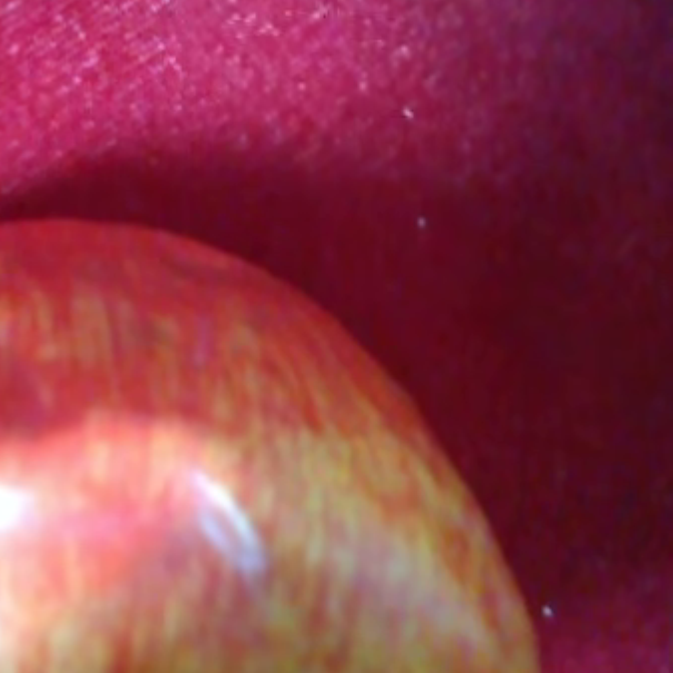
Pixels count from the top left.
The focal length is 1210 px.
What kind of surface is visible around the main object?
It is a deep pink to dark red surface with a woven-looking texture, partly in shadow.
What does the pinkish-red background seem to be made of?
It seems to be made of fabric.
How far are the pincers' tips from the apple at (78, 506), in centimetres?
approximately 5.3 centimetres
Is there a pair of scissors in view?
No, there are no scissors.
